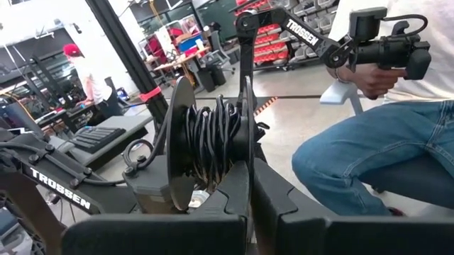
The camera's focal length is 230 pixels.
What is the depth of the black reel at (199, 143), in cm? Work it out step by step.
True size: about 4.4 cm
Opposite edges: (167, 143), (254, 143)
Apparent size = 254 - 167 = 87 px
Distance from the camera = focal length * true size / apparent size = 230 * 4.4 / 87 = 11.6 cm
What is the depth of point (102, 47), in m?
4.737
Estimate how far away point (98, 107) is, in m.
3.090
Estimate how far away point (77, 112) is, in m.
2.953
